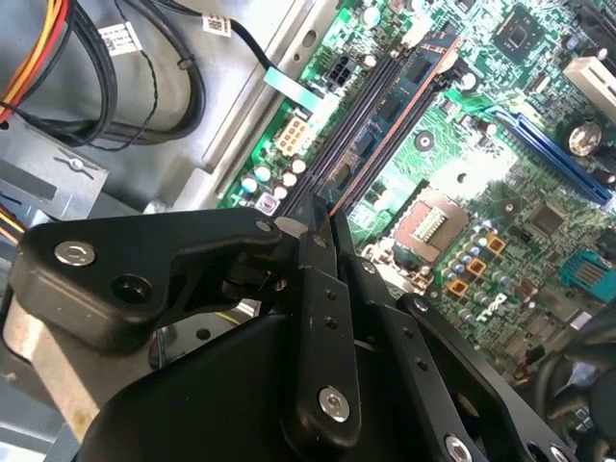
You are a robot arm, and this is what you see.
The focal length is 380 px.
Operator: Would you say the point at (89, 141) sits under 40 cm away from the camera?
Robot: yes
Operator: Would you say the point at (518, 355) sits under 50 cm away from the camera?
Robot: yes
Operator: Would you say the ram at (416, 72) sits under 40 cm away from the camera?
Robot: yes
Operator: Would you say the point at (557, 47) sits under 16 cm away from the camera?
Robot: no
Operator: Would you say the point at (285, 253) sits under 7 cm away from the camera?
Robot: no
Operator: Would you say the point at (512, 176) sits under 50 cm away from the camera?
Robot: yes
